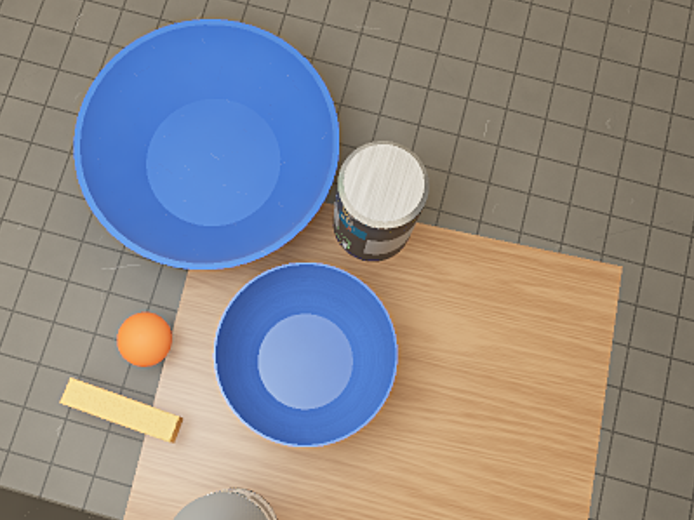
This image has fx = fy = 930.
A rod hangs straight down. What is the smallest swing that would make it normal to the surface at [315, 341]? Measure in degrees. 0°.
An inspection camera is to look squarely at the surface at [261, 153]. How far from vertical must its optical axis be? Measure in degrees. 0°.
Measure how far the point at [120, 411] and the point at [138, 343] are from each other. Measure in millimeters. 54 millimetres.
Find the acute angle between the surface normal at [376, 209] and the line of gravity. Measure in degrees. 1°.
